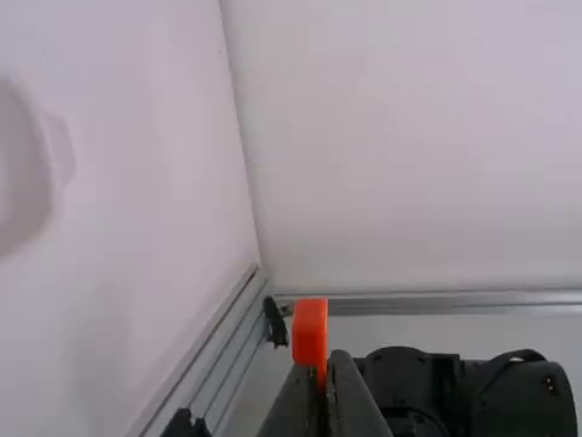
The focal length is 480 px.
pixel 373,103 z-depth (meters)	0.864
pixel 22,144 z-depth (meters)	0.387
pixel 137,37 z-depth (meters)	0.601
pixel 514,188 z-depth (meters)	0.851
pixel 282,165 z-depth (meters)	0.944
